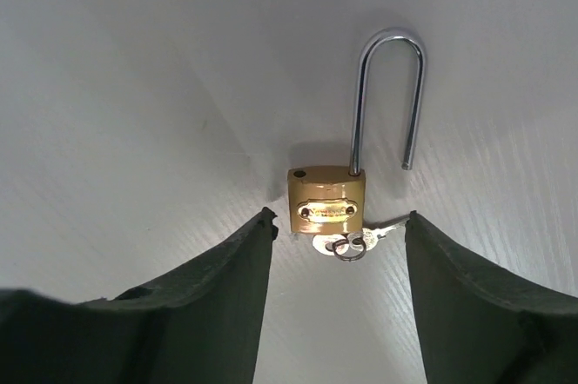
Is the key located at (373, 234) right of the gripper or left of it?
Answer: right
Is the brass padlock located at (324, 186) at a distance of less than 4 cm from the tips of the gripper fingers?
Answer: yes
